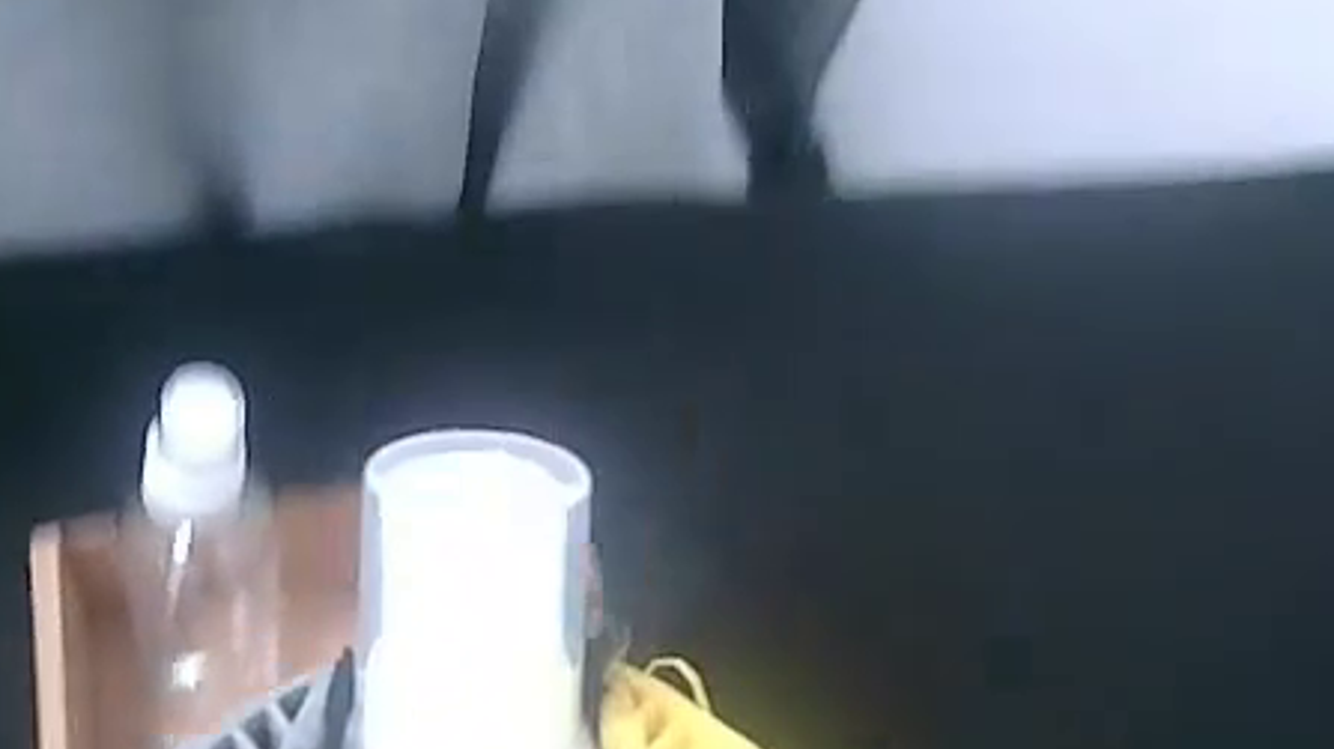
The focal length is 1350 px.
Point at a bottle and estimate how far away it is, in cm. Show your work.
Location: (201, 553)
Endpoints: (125, 568), (273, 544)
Span in the image = √((273 − 125)² + (568 − 544)²) = 150 px
Actual span ≈ 4.5 cm
Depth = focal length × actual span ÷ span in the image = 1350 × 4.5 ÷ 150 = 40.5 cm
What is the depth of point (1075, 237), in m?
0.581
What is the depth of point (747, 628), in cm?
45.9
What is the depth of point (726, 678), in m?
0.448
